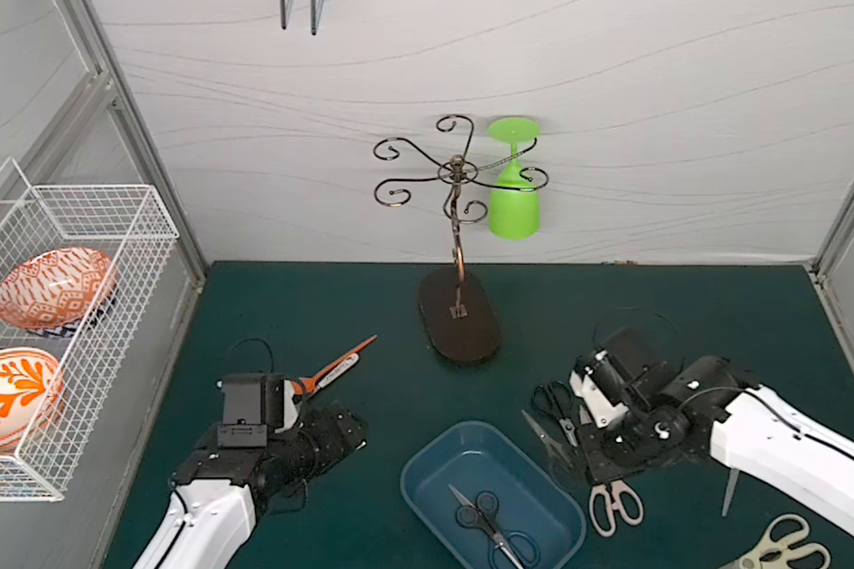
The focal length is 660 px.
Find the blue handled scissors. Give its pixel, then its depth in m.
(513, 556), 0.871 m
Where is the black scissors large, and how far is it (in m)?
(500, 544), 0.883 m
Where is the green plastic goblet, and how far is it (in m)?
(513, 201), 1.007 m
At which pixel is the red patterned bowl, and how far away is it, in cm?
(50, 293), 73.9 cm
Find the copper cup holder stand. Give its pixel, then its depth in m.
(459, 311), 1.147 m
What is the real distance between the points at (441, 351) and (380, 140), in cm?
35.1
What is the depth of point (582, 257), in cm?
127.1
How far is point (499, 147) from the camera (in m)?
0.958
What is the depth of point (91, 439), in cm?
64.4
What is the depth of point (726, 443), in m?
0.549
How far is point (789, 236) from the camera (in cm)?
122.8
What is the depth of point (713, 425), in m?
0.554
